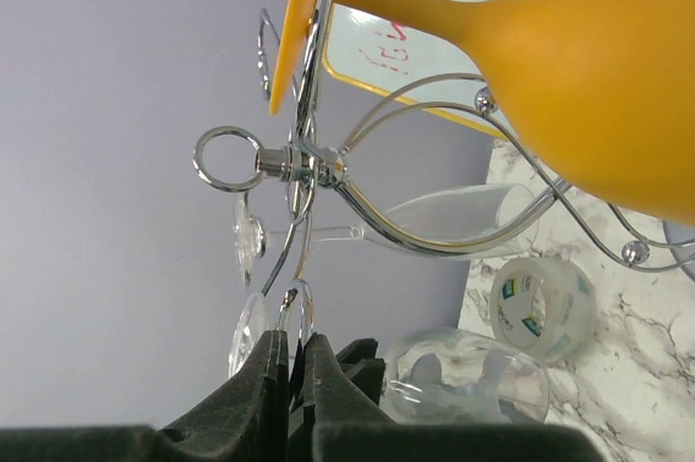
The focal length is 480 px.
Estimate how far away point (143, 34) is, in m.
0.54
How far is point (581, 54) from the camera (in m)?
0.12
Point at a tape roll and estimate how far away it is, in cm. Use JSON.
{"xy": [542, 301], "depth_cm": 47.1}
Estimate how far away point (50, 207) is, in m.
0.57
